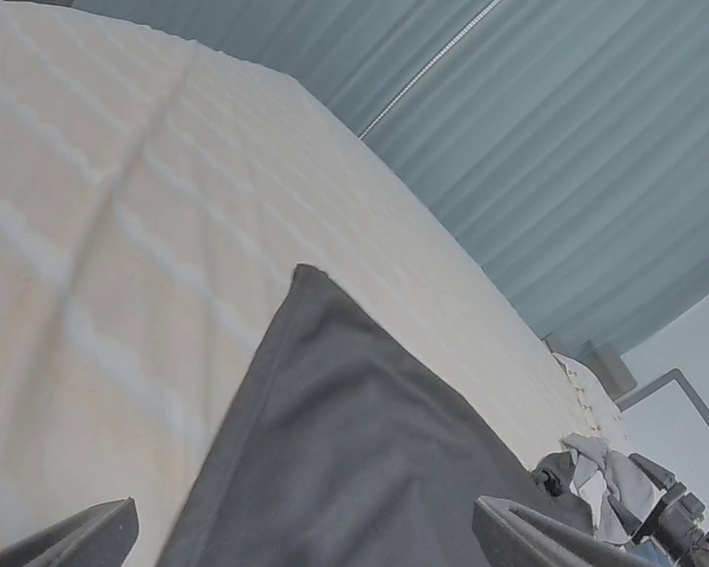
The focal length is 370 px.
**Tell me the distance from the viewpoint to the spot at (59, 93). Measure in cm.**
22.2 cm

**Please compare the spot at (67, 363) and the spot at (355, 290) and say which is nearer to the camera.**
the spot at (67, 363)

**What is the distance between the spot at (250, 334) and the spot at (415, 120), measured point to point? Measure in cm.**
146.3 cm

